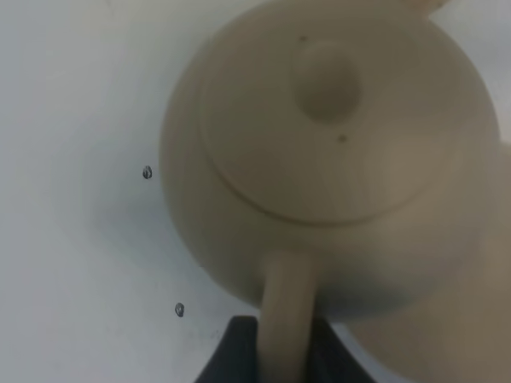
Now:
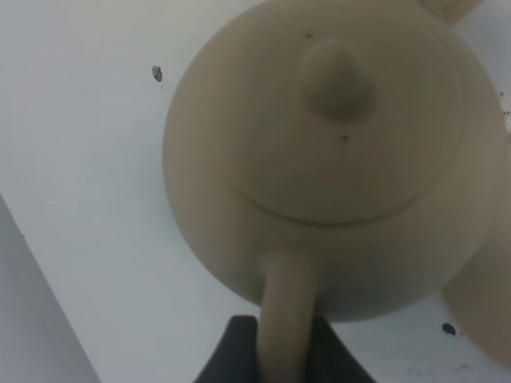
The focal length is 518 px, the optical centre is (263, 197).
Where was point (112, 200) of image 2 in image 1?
[12, 94]
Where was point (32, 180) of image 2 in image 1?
out of view
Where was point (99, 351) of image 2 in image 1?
out of view
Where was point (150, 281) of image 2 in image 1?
[34, 192]
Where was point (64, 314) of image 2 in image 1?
out of view
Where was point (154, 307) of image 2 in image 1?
[31, 221]
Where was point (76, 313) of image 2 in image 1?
out of view
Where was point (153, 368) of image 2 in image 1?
[11, 288]
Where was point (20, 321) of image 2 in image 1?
out of view
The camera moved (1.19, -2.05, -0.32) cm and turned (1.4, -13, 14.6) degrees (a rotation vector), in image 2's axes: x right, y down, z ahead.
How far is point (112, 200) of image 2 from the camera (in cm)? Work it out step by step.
Match in image 1: (12, 94)
Lens distortion: small
Without the rotation = (12, 94) rotated by (-1.4, 13, -14.6) degrees = (130, 162)
Parallax in y = 162 - 200 = -38 px
Pixels from centre = 162 - 197 = -35 px
Depth = (focal length × move down - pixels from centre × move ahead) / parallax = (518 × (-2.05) - (-35) × (-0.32)) / (-38) = (-1061.9 - 11.2) / (-38) = -1073.1 / (-38) = 28.2 cm
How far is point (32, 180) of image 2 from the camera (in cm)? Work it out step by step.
Match in image 1: out of view, so can't triangulate
Depth by eye ≈ 31.6 cm
